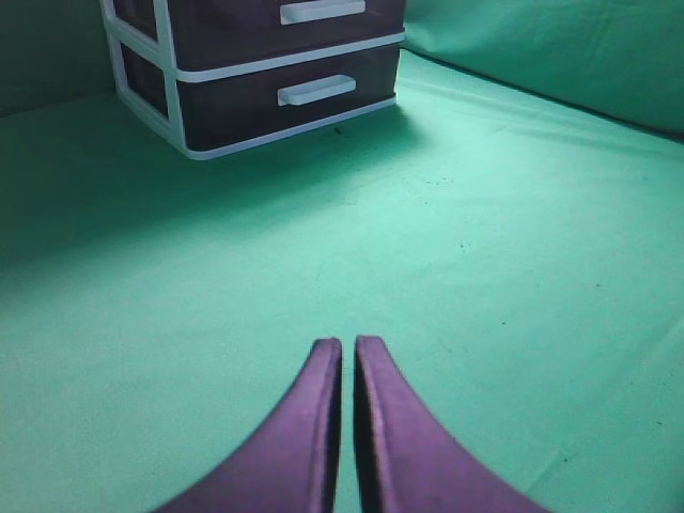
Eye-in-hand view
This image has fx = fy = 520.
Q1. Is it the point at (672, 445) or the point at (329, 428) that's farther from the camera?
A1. The point at (672, 445).

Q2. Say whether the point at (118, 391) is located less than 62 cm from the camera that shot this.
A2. Yes.

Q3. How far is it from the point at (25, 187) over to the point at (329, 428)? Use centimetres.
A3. Around 56.6 cm.

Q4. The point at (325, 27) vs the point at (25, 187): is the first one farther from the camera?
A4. Yes.

